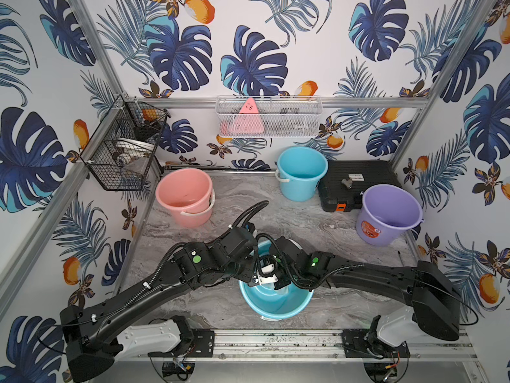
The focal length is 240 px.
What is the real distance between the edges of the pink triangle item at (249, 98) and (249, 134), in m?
0.133
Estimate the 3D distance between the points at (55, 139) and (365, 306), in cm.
107.9
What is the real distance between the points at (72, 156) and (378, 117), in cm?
112.2
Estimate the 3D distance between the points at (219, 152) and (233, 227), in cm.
74.1
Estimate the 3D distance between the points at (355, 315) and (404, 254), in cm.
33.7
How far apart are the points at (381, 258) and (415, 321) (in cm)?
52.1
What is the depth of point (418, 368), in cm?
72.3
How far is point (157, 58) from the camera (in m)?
0.837
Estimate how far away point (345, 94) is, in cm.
94.1
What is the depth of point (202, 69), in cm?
86.4
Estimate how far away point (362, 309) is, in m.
0.831
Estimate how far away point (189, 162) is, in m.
1.287
